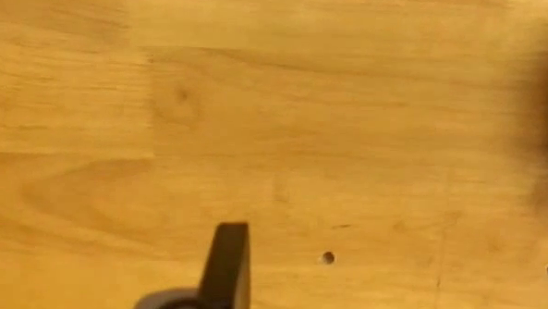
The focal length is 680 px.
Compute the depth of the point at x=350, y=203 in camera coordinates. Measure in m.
approximately 0.47 metres
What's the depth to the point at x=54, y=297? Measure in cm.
approximately 50 centimetres
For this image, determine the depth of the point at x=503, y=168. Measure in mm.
approximately 454 millimetres
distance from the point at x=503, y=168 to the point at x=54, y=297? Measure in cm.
approximately 33 centimetres
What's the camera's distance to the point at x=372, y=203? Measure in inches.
approximately 18 inches
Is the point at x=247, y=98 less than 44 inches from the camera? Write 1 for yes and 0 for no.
1
